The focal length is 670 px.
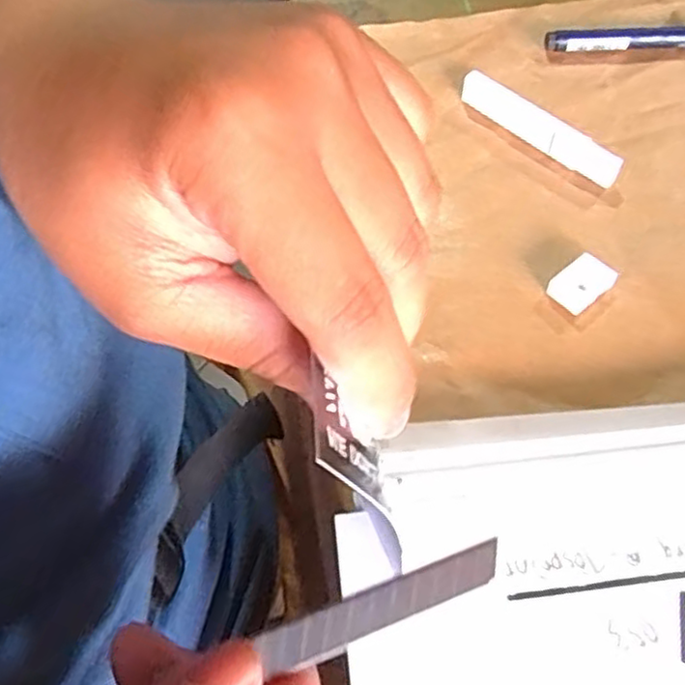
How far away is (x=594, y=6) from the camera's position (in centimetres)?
36.0

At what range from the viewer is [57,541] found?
0.196 metres

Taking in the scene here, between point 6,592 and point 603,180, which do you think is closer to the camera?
point 6,592

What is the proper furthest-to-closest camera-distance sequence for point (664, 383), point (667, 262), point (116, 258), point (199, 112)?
1. point (667, 262)
2. point (664, 383)
3. point (116, 258)
4. point (199, 112)

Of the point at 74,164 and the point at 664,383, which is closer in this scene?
the point at 74,164

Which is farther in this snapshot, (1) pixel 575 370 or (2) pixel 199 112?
(1) pixel 575 370

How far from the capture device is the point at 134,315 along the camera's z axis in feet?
0.423

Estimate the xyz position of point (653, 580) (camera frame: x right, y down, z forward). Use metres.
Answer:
(0.087, 0.065, 0.198)

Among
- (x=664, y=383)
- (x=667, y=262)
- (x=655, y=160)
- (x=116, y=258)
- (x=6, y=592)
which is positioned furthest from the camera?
(x=655, y=160)

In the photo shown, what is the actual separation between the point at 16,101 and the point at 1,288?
0.221ft

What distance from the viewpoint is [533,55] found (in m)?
0.336

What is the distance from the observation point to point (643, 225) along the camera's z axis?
278 mm

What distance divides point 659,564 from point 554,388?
0.064 meters

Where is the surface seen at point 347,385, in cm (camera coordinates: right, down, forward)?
(0.1, 0.7, 12.2)

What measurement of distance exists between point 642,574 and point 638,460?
1.29 inches

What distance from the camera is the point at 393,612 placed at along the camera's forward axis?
156mm

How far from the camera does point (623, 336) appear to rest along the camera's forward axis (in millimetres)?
252

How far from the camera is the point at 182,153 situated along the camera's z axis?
100 millimetres

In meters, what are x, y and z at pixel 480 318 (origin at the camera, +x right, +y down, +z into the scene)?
(0.053, -0.010, 0.255)

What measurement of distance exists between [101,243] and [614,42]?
12.19 inches

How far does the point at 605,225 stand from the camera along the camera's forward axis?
0.911 feet

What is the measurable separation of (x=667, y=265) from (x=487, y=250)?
0.236 feet

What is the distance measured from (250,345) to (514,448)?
0.382 ft
